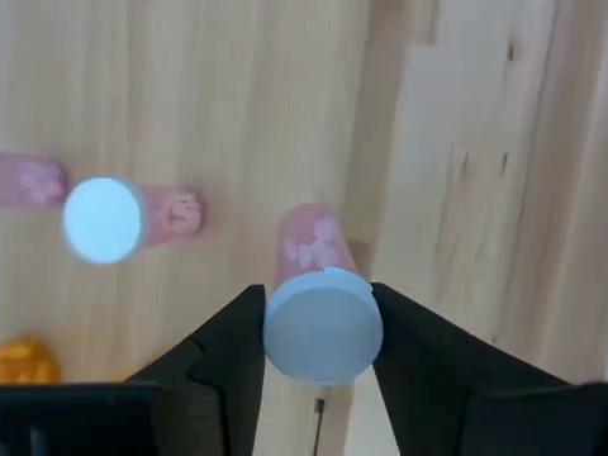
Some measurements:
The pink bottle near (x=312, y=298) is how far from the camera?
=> 8.5 centimetres.
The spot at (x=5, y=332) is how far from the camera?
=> 19.5 centimetres.
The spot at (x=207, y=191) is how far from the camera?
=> 17.9 centimetres.
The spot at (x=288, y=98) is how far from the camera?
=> 17.3 centimetres.
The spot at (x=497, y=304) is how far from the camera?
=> 31.2 centimetres.
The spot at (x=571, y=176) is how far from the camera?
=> 30.1 centimetres.
